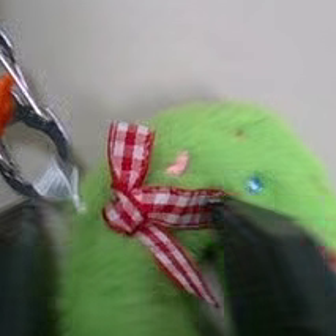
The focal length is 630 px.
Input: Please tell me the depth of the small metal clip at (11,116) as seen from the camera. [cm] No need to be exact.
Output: 12 cm
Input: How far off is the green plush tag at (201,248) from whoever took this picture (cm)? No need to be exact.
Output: 10 cm
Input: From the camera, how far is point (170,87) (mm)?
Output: 143 mm
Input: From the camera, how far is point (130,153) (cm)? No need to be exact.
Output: 10 cm
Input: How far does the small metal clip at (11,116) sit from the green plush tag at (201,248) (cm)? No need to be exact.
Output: 4 cm
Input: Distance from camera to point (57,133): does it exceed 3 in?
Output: yes
